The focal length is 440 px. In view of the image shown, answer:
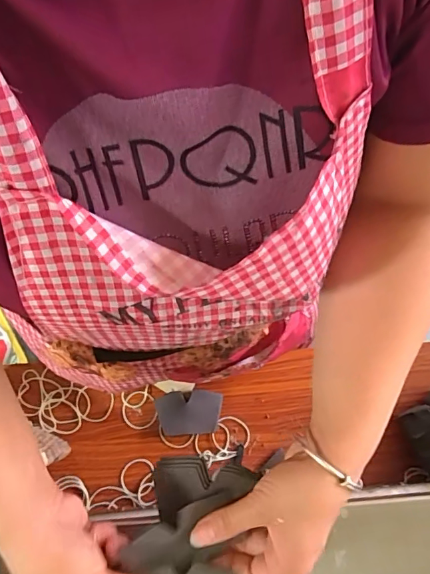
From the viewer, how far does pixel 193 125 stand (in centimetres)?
20.3

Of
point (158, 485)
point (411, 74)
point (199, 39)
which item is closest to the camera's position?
point (199, 39)

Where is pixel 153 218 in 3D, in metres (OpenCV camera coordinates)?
(-0.034, -0.037, 0.240)

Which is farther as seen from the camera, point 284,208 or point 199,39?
point 284,208

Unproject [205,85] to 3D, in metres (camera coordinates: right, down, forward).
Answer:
(-0.004, -0.086, 0.189)

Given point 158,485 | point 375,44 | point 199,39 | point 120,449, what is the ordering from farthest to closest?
1. point 120,449
2. point 158,485
3. point 375,44
4. point 199,39

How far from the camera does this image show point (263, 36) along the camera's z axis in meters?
0.189

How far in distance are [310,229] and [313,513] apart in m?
0.206

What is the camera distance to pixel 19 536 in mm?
299

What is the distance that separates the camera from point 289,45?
0.626ft

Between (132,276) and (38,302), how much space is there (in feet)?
0.225

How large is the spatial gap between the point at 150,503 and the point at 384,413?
370 millimetres

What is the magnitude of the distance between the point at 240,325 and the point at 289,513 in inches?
5.44

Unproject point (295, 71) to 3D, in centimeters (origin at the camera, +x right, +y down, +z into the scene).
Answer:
(3.6, -9.7, 19.8)

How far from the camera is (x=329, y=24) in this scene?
18.4cm

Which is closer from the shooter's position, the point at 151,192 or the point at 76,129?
the point at 76,129

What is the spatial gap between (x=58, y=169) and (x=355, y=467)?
0.270 m

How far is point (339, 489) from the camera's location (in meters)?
0.305

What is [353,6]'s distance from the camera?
18.2cm

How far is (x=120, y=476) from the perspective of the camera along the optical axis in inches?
22.73

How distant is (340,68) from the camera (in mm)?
199

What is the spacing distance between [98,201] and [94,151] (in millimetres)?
25

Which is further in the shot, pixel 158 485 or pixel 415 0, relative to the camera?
pixel 158 485
